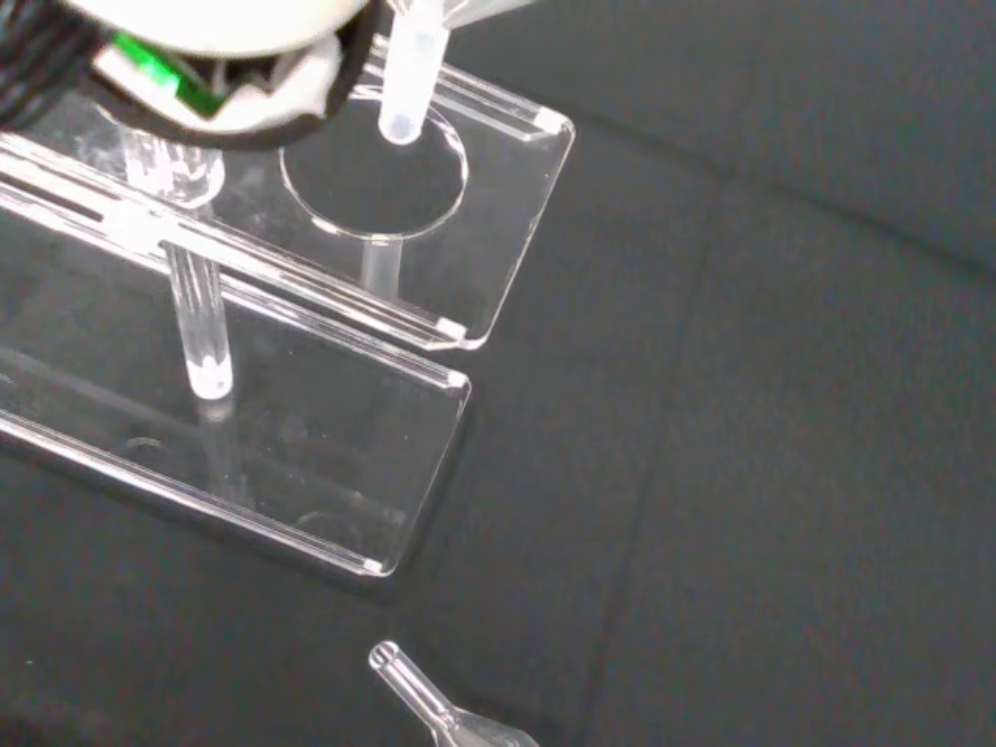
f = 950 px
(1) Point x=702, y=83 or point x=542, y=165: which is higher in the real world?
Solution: Point x=542, y=165.
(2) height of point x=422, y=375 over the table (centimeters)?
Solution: 0.0 cm.
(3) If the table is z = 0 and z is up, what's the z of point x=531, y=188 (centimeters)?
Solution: 18.6 cm.
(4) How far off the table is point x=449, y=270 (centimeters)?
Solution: 18.6 cm.
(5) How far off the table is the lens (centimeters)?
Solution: 37.8 cm.
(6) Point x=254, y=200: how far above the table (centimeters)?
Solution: 18.5 cm.
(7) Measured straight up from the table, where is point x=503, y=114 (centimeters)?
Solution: 18.5 cm.
